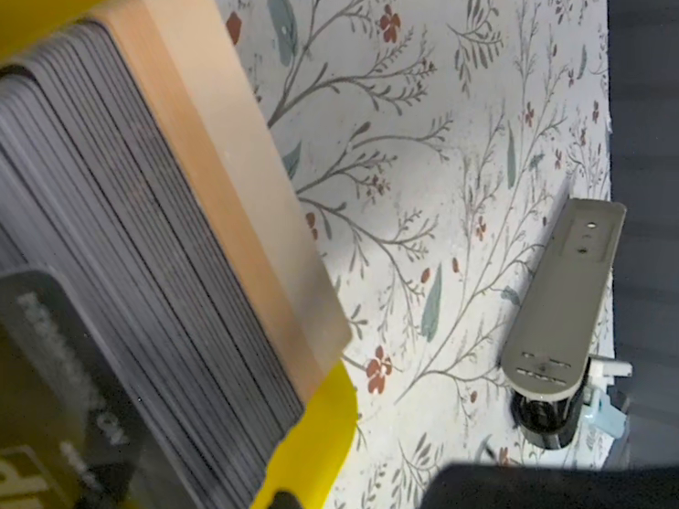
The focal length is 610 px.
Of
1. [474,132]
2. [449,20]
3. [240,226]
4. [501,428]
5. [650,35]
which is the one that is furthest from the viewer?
[650,35]

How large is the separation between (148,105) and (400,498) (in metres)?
0.242

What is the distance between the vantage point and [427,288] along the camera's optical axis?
29.1 cm

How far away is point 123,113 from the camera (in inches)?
2.96

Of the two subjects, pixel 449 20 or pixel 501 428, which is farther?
pixel 501 428

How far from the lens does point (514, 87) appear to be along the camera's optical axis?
36.4cm

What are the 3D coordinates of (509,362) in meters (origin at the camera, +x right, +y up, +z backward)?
(0.086, -0.052, -0.379)

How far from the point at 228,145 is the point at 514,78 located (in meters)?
0.296

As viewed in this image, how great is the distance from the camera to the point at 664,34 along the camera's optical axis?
21.72 inches

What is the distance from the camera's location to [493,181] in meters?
0.346

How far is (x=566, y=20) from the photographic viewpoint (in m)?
0.430

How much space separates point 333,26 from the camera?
0.209 metres

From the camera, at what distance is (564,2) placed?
1.385 feet

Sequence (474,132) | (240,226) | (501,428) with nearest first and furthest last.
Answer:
(240,226)
(474,132)
(501,428)

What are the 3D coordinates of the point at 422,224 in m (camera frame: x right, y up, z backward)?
(0.032, 0.013, -0.281)

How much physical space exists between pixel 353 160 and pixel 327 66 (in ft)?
0.115

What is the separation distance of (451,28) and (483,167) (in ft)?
0.243

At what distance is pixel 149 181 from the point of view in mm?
80

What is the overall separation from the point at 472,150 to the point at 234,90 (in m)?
0.239

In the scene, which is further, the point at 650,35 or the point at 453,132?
the point at 650,35

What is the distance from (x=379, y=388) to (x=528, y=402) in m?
0.157

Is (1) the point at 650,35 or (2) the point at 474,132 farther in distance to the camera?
(1) the point at 650,35

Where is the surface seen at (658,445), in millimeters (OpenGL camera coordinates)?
(281, -160, -692)
